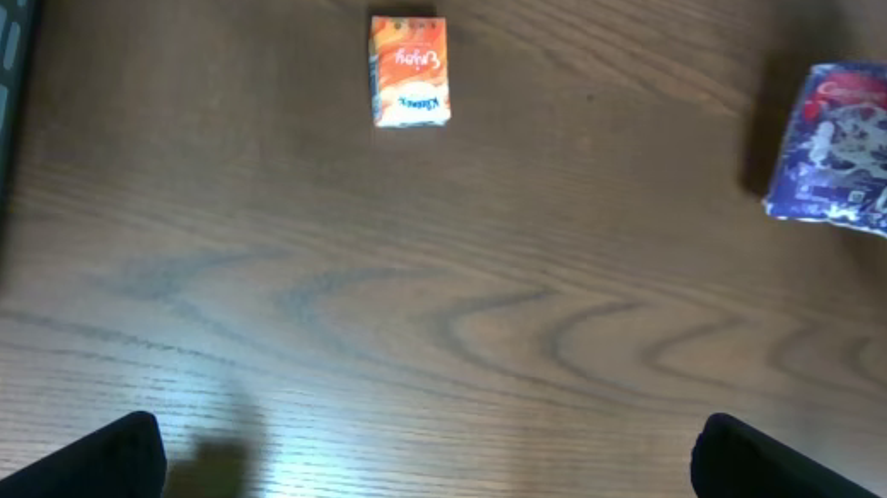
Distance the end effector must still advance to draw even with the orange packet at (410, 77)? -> 13.1 in.
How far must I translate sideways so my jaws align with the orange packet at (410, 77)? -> Left: 0.4 in.
